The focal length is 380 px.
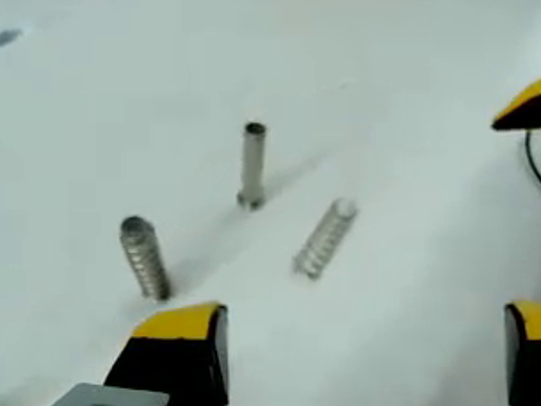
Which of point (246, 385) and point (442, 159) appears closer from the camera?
point (246, 385)

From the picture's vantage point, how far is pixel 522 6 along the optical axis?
59.4 centimetres

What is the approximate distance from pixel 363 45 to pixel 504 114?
21.1 cm

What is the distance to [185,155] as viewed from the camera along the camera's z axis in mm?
247

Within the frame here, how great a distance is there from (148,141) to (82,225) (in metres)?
0.077

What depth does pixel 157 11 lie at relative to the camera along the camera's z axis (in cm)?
37.2

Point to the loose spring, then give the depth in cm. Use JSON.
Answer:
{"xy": [328, 239], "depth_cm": 20.9}

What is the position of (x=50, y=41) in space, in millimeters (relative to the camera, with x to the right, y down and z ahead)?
(-238, -146, 319)

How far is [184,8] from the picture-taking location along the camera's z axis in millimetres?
381

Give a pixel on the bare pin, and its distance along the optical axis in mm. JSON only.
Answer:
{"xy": [251, 162], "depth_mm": 197}

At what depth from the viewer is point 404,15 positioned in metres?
0.441

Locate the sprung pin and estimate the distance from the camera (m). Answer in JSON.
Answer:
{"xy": [145, 257], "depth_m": 0.153}

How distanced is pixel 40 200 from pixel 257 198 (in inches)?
5.61

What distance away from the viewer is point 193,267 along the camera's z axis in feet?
0.654

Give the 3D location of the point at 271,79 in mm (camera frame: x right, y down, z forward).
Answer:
(-1, -104, 310)

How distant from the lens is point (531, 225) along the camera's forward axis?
22.8 centimetres

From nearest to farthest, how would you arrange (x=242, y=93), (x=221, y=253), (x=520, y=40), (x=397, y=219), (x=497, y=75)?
1. (x=221, y=253)
2. (x=397, y=219)
3. (x=242, y=93)
4. (x=497, y=75)
5. (x=520, y=40)

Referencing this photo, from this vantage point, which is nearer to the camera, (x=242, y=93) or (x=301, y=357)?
(x=301, y=357)

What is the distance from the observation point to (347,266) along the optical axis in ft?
0.677

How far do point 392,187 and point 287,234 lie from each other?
8.2 centimetres
